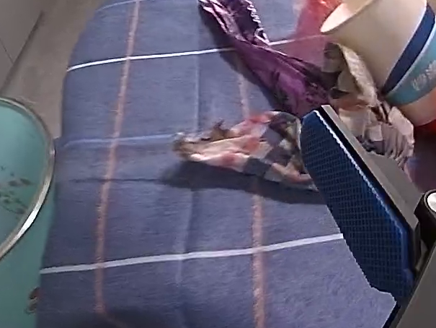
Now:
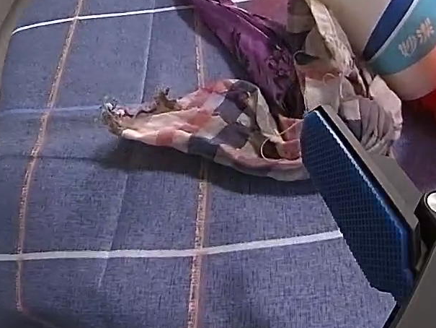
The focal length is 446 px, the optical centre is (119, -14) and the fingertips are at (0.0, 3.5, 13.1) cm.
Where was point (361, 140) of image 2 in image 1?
[381, 155]
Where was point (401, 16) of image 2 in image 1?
[414, 58]
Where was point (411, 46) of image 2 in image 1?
[421, 82]
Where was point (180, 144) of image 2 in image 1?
[238, 165]
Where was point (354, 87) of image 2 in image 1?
[376, 115]
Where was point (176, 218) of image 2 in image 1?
[236, 224]
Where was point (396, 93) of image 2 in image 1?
[409, 120]
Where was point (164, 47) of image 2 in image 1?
[212, 84]
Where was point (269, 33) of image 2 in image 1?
[305, 73]
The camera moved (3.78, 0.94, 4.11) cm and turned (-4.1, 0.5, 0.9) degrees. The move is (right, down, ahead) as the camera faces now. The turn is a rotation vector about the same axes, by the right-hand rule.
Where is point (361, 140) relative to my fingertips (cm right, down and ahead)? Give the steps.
Same point in image 1: (381, 155)
Lens distortion: too large to triangulate
Depth ≈ 15.6 cm
Right of the camera ≈ 9.9 cm
Down from the camera ≈ 6.3 cm
From the fingertips = (right, down, depth) − fingertips = (9.9, 6.3, 15.6) − (0.0, 3.5, 13.1) = (9.9, 2.8, 2.5) cm
Between the fingers? no
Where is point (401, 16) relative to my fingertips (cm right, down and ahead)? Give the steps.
Same point in image 1: (414, 58)
Lens distortion: too large to triangulate
Depth ≈ 16.5 cm
Right of the camera ≈ 12.2 cm
Down from the camera ≈ 1.3 cm
From the fingertips = (right, down, depth) − fingertips = (12.2, 1.3, 16.5) − (0.0, 3.5, 13.1) = (12.2, -2.2, 3.4) cm
Between the fingers? no
